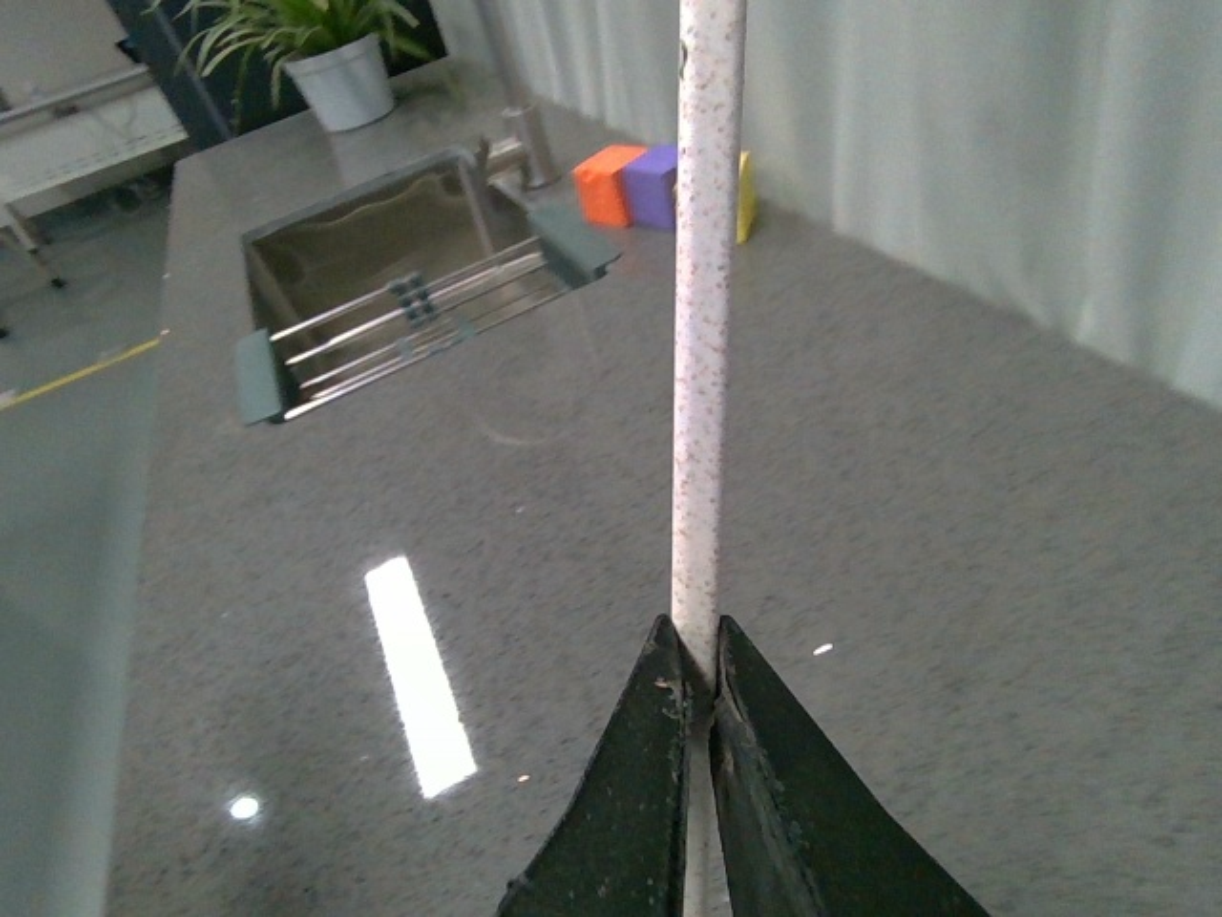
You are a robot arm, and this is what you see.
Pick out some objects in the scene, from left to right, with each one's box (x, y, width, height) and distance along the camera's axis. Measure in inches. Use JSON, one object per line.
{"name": "white plant pot", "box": [284, 34, 109, 98], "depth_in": 52.1}
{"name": "metal faucet", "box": [475, 0, 84, 189], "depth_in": 36.1}
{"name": "orange block", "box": [573, 145, 74, 82], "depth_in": 29.9}
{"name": "purple block", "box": [621, 145, 57, 86], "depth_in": 28.3}

